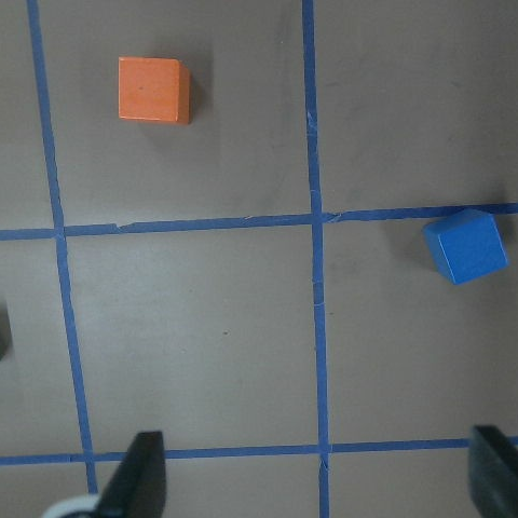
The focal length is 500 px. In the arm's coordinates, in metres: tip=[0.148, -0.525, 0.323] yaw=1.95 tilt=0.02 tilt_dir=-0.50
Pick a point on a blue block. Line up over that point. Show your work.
Blue block: at (464, 242)
Going straight down, the gripper lands at: (295, 277)
Offset right in the picture ≈ 0.142 m
Offset up in the picture ≈ 0.036 m
Picture right, in the arm's axes = (cos(yaw), sin(yaw)) = (cos(1.95), sin(1.95)) = (-0.370, 0.929)
Picture up, in the arm's axes = (-sin(yaw), cos(yaw)) = (-0.929, -0.370)
Move = offset right × picture right + offset up × picture up = 0.142 × (-0.370, 0.929) + 0.036 × (-0.929, -0.370) = (-0.086, 0.119) m
Goal = tip + move = (0.148, -0.525) + (-0.086, 0.119) = (0.062, -0.406) m
Length of the move = √((-0.086)² + 0.119²) = 0.147 m
Already lined up (within 0.02 m)? 0.147 ≥ 0.02, so no
